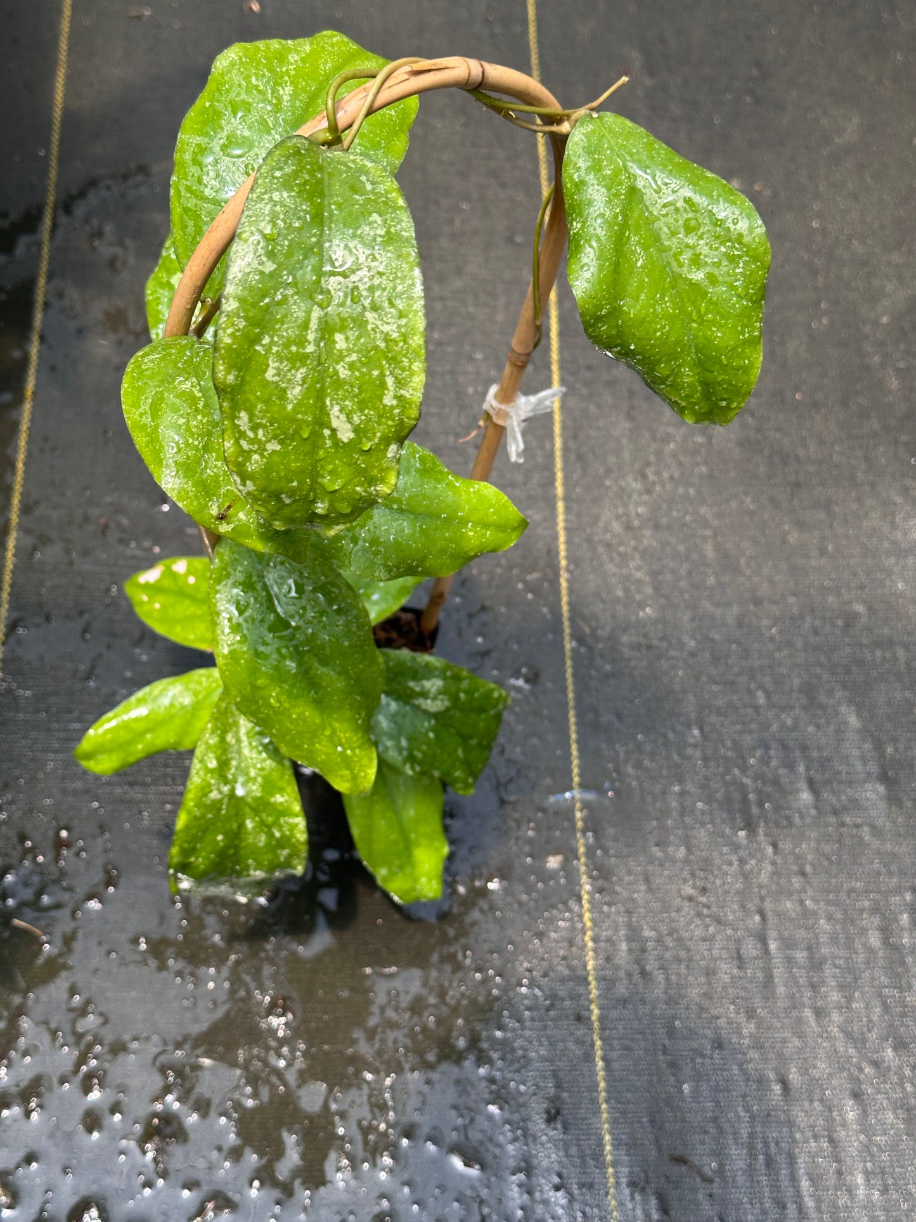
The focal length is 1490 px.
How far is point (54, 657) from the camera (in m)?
0.905
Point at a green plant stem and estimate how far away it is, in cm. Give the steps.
Pixel: (539, 262)
Edge pixels: (535, 347), (552, 182)
Apparent span = √((552 − 535)² + (347 − 182)²) = 166 px
Actual span ≈ 6.6 cm
Distance = focal length × actual span ÷ apparent span = 1490 × 6.6 ÷ 166 = 59.2 cm
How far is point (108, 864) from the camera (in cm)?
84.9
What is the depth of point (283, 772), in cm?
67.6
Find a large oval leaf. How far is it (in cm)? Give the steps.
Pixel: (320, 337)
Edge pixels: (313, 520), (328, 150)
Apparent span = √((328 − 313)² + (520 − 150)²) = 370 px
Actual span ≈ 11.8 cm
Distance = focal length × actual span ÷ apparent span = 1490 × 11.8 ÷ 370 = 47.5 cm
